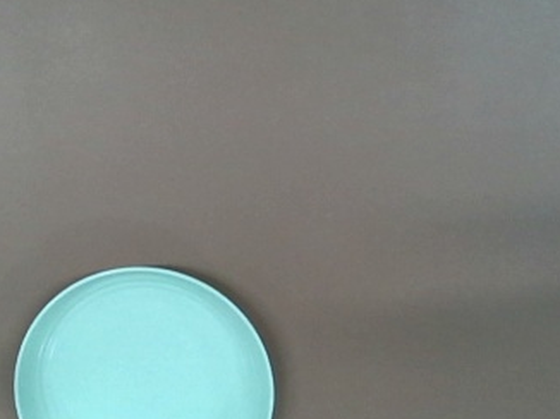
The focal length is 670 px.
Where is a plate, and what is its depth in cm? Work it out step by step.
Position in the image: (145, 375)
Edge pixels: (16, 390), (272, 390)
Apparent size = 272 - 16 = 256 px
Physical size ~ 19.7 cm
Distance = focal length * physical size / apparent size = 670 * 19.7 / 256 = 51.6 cm
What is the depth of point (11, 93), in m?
0.50
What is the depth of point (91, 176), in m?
0.51
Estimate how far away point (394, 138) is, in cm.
49.0
